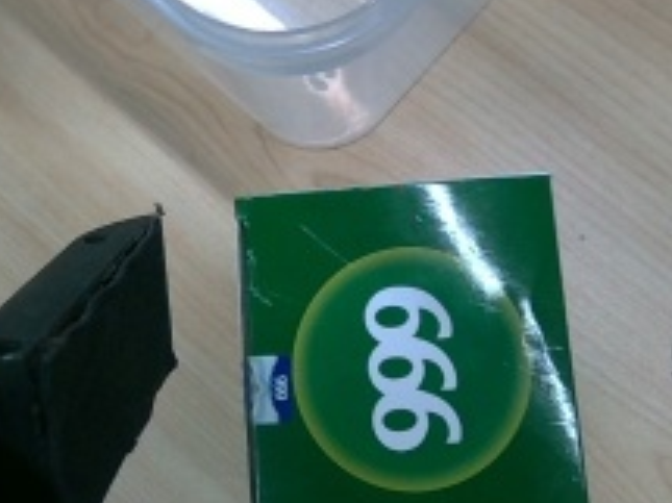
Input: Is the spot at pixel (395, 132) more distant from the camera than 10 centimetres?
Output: Yes.
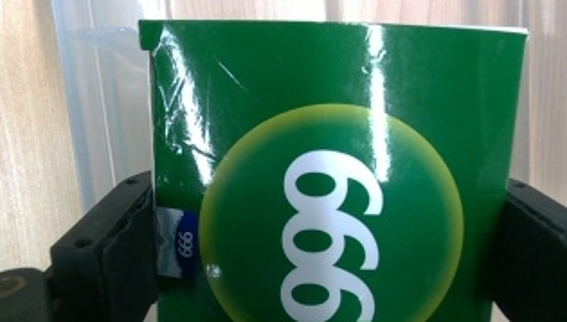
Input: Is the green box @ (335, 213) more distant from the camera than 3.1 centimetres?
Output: Yes.
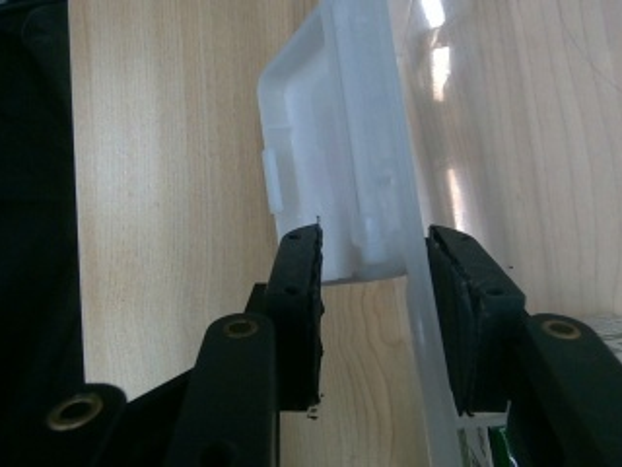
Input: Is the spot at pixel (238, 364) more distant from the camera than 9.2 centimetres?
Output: No.
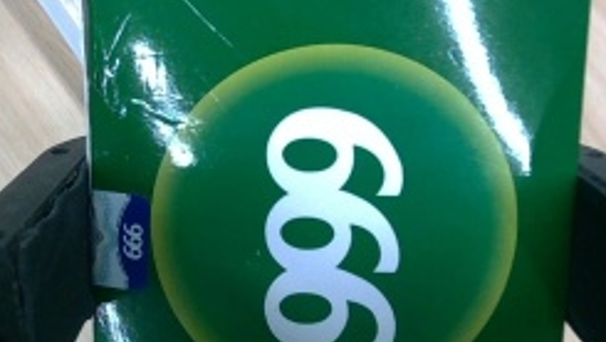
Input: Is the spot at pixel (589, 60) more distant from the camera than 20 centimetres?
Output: Yes.
